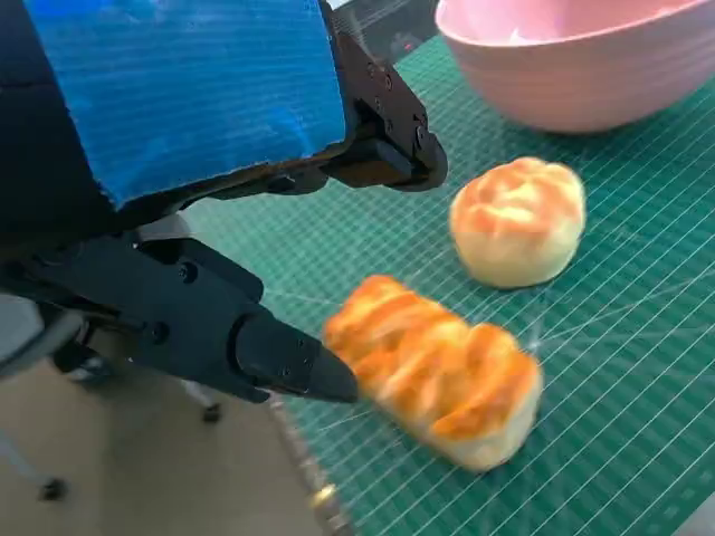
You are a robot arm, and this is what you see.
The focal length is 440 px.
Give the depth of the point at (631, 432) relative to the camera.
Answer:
0.189 m
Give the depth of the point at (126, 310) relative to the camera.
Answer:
0.075 m
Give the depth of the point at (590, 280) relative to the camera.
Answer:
0.242 m
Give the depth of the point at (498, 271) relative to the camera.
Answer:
0.246 m
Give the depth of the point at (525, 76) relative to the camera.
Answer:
0.248 m
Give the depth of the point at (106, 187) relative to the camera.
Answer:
0.052 m
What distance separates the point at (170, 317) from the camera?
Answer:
0.081 m
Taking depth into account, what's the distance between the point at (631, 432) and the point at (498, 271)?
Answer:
0.099 m
